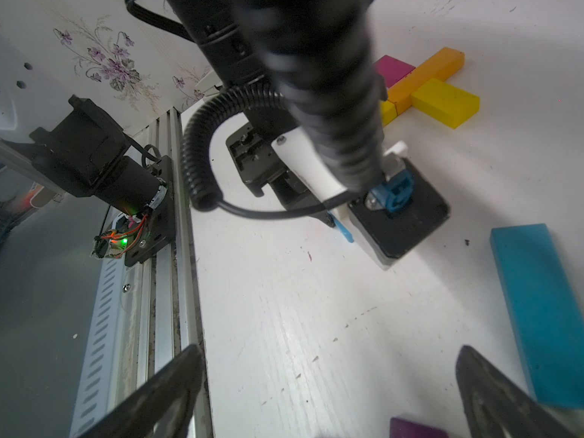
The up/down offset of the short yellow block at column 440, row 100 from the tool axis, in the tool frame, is 2.8 in up.
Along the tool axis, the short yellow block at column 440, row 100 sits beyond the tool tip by 8.2 in.
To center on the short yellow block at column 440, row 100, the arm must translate right.
